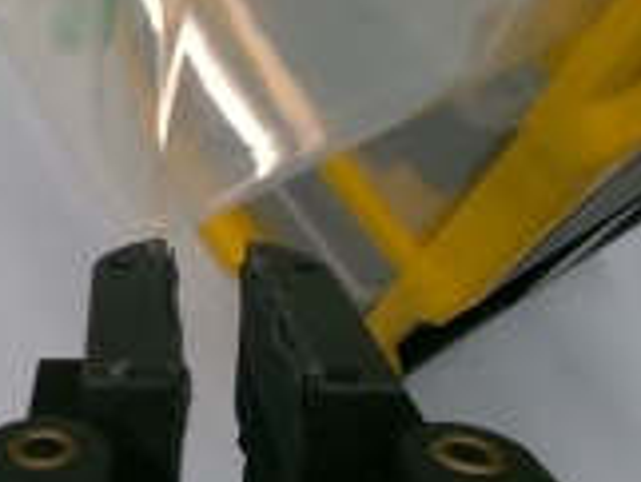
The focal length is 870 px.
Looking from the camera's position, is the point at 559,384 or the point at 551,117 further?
the point at 559,384

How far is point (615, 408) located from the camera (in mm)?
379

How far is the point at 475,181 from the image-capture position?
215mm

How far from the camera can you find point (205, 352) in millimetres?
351

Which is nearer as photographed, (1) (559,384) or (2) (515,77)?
(2) (515,77)

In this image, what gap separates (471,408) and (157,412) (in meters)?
0.304

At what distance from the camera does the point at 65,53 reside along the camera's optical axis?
39.2 centimetres

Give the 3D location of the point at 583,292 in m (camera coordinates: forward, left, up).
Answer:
(0.397, -0.106, -0.022)

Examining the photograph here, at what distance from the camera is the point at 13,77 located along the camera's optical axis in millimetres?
383

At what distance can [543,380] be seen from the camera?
0.376 metres

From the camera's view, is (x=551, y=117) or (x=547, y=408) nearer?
(x=551, y=117)

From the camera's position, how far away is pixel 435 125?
0.224 meters

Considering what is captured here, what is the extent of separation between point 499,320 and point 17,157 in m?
0.217

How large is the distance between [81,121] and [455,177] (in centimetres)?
21.1

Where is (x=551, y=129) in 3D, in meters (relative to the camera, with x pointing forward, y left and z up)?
(0.179, -0.042, 0.021)

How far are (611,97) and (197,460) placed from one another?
21.9cm

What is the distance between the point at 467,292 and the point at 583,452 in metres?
0.161

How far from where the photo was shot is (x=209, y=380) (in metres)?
0.345

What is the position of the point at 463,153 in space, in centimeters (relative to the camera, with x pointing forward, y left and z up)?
(21.8, -3.2, 2.1)

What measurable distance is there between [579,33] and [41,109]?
0.273m

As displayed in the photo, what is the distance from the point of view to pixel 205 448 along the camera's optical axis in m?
0.334
